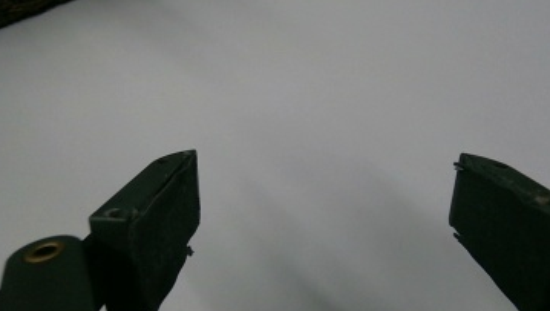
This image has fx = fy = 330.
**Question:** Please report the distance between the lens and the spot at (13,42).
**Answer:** The depth is 309 mm.

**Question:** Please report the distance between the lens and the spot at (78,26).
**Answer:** The depth is 318 mm.

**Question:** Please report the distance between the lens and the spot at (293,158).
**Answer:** The depth is 207 mm.

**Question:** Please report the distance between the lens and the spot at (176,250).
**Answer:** The depth is 82 mm.

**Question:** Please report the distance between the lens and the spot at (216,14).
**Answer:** The depth is 312 mm.

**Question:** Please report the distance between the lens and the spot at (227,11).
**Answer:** The depth is 313 mm.

